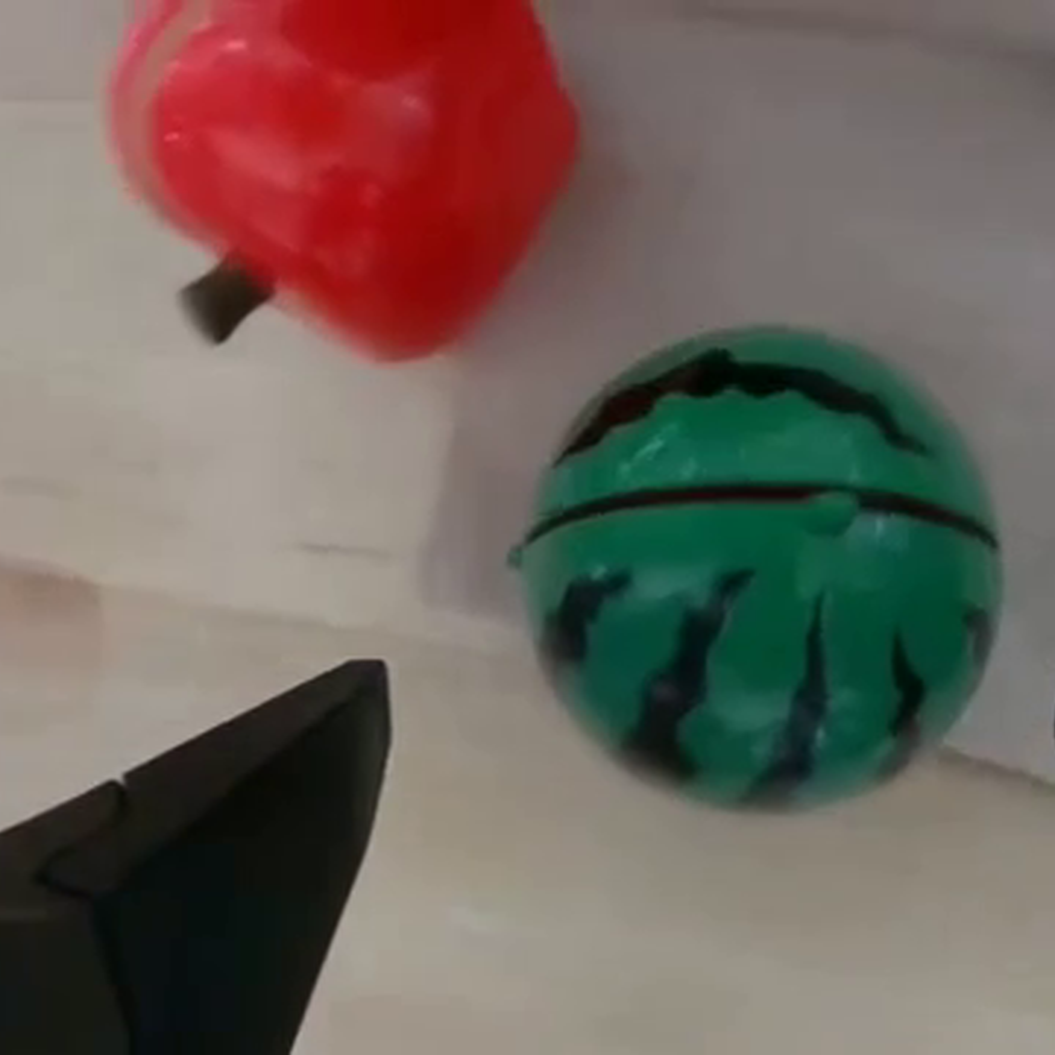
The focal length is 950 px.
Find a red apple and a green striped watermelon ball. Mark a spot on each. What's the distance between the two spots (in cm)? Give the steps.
Red apple: pixel (353, 162), depth ≈ 12.2 cm
Green striped watermelon ball: pixel (763, 564), depth ≈ 10.2 cm
Offset in the image plane ≈ 7.2 cm
Depth offset = 12.2 − 10.2 = 2.0 cm
Total distance = √(offset in the image plane² + depth offset²) = √(7.2² + 2.0²) = 7.5 cm
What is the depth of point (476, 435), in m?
0.173
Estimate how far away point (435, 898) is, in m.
0.182
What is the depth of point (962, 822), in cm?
16.0
